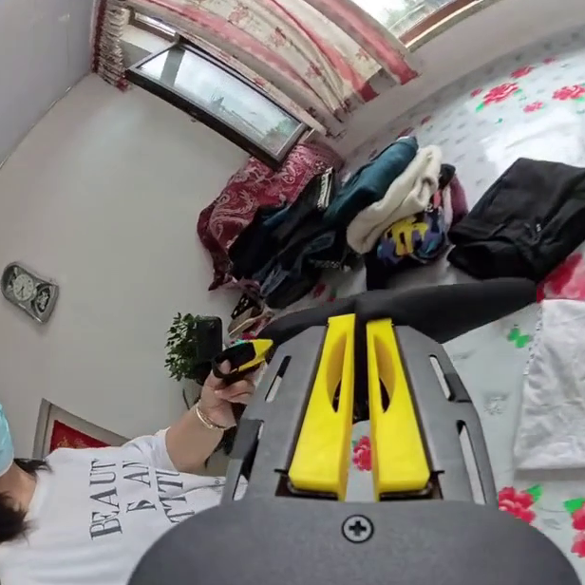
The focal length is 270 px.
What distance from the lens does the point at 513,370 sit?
32.9cm

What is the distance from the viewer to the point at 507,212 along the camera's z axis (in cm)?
43.7

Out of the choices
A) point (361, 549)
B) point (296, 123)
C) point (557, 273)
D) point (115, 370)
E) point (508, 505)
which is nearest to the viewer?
point (361, 549)

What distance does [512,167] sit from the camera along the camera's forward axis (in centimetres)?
48.6

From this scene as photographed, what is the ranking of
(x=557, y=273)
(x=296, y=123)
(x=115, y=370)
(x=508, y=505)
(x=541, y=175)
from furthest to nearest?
(x=296, y=123) > (x=115, y=370) > (x=541, y=175) > (x=557, y=273) > (x=508, y=505)

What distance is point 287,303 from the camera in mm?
1339

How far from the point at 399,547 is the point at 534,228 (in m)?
0.571

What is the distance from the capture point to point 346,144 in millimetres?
1801

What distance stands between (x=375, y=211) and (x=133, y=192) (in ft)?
6.434

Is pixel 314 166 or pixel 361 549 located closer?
pixel 361 549

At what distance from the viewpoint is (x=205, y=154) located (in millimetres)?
2130

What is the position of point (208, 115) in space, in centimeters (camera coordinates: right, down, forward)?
(-62.7, -121.3, 162.6)

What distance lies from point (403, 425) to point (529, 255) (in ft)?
1.590

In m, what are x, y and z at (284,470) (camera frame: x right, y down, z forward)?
(-0.004, 0.045, 0.059)

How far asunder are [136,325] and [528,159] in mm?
2153

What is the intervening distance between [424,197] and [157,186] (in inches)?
79.83

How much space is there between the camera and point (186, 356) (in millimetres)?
1525

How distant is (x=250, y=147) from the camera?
5.750ft

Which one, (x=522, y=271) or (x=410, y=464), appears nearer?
(x=410, y=464)

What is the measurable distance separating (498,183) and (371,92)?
4.282ft

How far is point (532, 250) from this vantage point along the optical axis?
0.344 metres

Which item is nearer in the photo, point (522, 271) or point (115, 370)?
point (522, 271)

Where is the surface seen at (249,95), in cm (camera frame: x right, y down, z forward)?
(-41.5, -156.4, 185.1)
